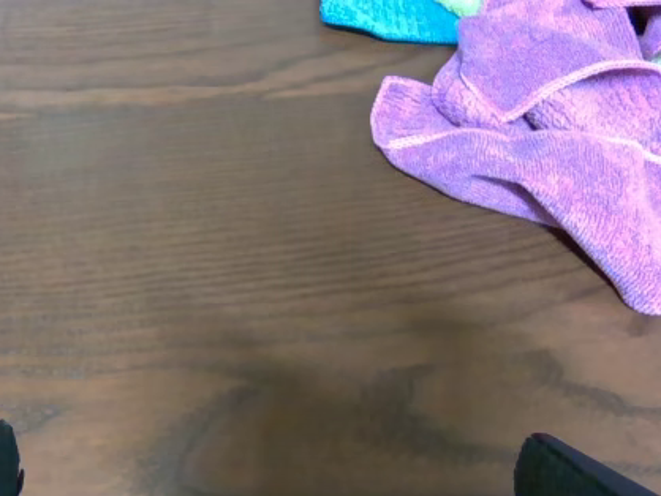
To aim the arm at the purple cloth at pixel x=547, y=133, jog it 13.4 cm right and 3.5 cm up.
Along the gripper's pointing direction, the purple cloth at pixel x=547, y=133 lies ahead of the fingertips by 17.9 cm.
